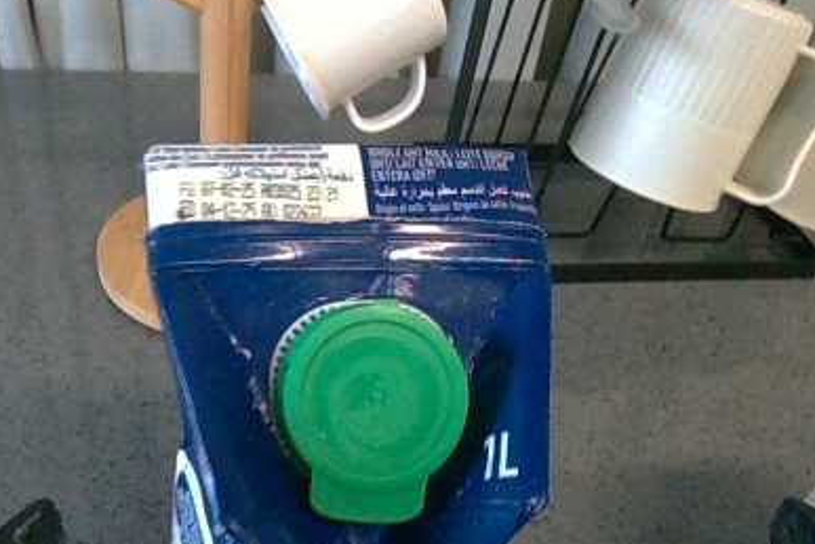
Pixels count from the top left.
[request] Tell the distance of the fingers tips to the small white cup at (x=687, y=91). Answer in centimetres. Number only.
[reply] 35.5
